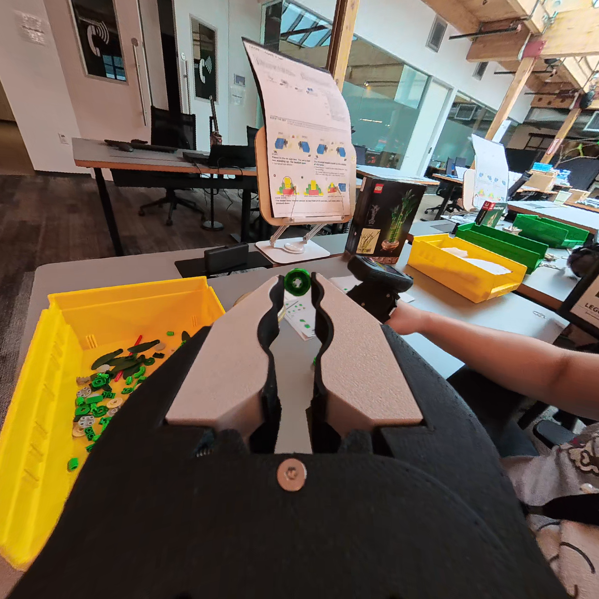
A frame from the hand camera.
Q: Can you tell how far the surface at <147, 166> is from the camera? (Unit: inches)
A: roughly 55.6 inches
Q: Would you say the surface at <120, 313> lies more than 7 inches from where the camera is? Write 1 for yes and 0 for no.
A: 1
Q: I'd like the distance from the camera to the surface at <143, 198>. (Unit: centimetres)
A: roughly 323.9 centimetres
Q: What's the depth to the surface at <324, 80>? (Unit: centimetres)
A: roughly 72.5 centimetres
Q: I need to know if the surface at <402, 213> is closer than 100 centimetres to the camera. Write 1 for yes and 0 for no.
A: 1
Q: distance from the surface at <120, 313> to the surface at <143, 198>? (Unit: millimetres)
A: roughly 3571 millimetres
